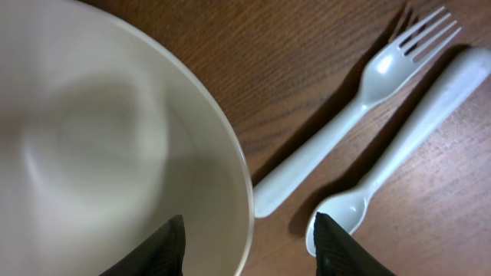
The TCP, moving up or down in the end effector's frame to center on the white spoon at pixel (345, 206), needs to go 4.0 centimeters down.
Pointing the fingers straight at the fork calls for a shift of 8.5 centimeters to the right and 4.9 centimeters up.
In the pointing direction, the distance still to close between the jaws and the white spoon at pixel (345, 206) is 6.1 centimeters.
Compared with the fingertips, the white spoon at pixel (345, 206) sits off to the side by 6.8 centimeters to the right.
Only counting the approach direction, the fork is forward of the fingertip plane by 7.4 centimeters.
